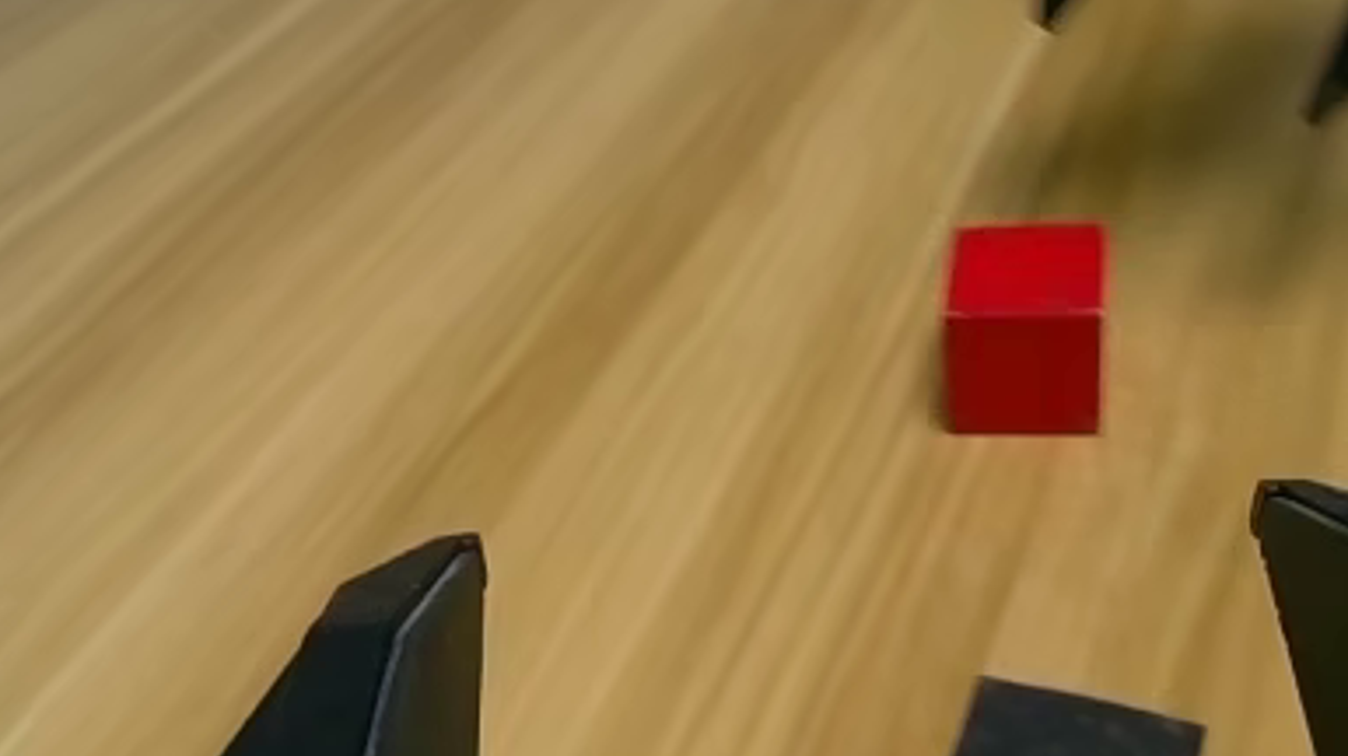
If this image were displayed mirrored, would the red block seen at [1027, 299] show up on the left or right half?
Left.

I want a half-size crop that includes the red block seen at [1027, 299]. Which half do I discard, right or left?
Left.

